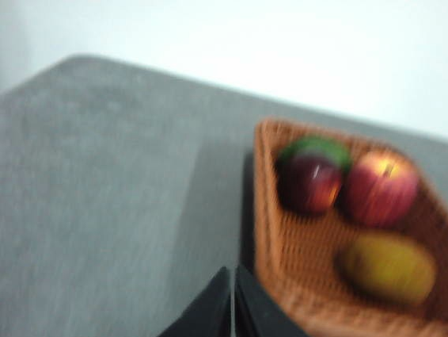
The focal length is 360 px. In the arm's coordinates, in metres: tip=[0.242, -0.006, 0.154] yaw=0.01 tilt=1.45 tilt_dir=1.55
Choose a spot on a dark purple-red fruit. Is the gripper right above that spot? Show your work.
Dark purple-red fruit: pixel (310, 185)
Going straight down, the gripper lands: below the image
Offset right in the image ≈ 0.091 m
Offset up in the image ≈ 0.222 m
Image right, in the arm's axes = (cos(yaw), sin(yaw)) = (cos(0.01), sin(0.01)) = (1.000, 0.010)
Image up, in the arm's axes = (-sin(yaw), cos(yaw)) = (-0.010, 1.000)
Move = offset right × image right + offset up × image up = 0.091 × (1.000, 0.010) + 0.222 × (-0.010, 1.000) = (0.089, 0.223) m
Target = tip + move = (0.242, -0.006) + (0.089, 0.223) = (0.331, 0.217) m
Distance to move = √(0.089² + 0.223²) = 0.240 m
Lined up (within 0.02 m)? 0.240 ≥ 0.02, so no
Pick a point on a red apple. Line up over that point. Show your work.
Red apple: pixel (381, 189)
Going straight down, the gripper lands: below the image
Offset right in the image ≈ 0.158 m
Offset up in the image ≈ 0.216 m
Image right, in the arm's axes = (cos(yaw), sin(yaw)) = (cos(0.01), sin(0.01)) = (1.000, 0.010)
Image up, in the arm's axes = (-sin(yaw), cos(yaw)) = (-0.010, 1.000)
Move = offset right × image right + offset up × image up = 0.158 × (1.000, 0.010) + 0.216 × (-0.010, 1.000) = (0.156, 0.218) m
Target = tip + move = (0.242, -0.006) + (0.156, 0.218) = (0.398, 0.212) m
Distance to move = √(0.156² + 0.218²) = 0.268 m
Lined up to begin with (within 0.02 m)? 0.268 ≥ 0.02, so no
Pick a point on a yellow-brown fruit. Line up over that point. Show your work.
Yellow-brown fruit: pixel (387, 269)
Going straight down, the gripper lands: below the image
Offset right in the image ≈ 0.131 m
Offset up in the image ≈ 0.116 m
Image right, in the arm's axes = (cos(yaw), sin(yaw)) = (cos(0.01), sin(0.01)) = (1.000, 0.010)
Image up, in the arm's axes = (-sin(yaw), cos(yaw)) = (-0.010, 1.000)
Move = offset right × image right + offset up × image up = 0.131 × (1.000, 0.010) + 0.116 × (-0.010, 1.000) = (0.130, 0.117) m
Target = tip + move = (0.242, -0.006) + (0.130, 0.117) = (0.372, 0.111) m
Distance to move = √(0.130² + 0.117²) = 0.175 m
Lined up to begin with (within 0.02 m)? 0.175 ≥ 0.02, so no
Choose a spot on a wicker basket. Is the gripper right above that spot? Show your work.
Wicker basket: pixel (290, 294)
Going straight down, the gripper lands: below the image
Offset right in the image ≈ 0.049 m
Offset up in the image ≈ 0.069 m
Image right, in the arm's axes = (cos(yaw), sin(yaw)) = (cos(0.01), sin(0.01)) = (1.000, 0.010)
Image up, in the arm's axes = (-sin(yaw), cos(yaw)) = (-0.010, 1.000)
Move = offset right × image right + offset up × image up = 0.049 × (1.000, 0.010) + 0.069 × (-0.010, 1.000) = (0.048, 0.069) m
Target = tip + move = (0.242, -0.006) + (0.048, 0.069) = (0.290, 0.063) m
Distance to move = √(0.048² + 0.069²) = 0.084 m
Lined up (within 0.02 m)? 0.084 ≥ 0.02, so no
